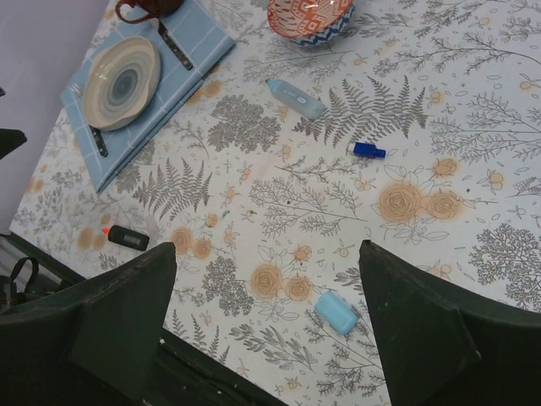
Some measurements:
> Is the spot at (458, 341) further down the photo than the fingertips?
yes
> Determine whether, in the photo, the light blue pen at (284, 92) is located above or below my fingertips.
above
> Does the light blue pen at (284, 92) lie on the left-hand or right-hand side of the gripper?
right
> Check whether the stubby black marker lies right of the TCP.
no
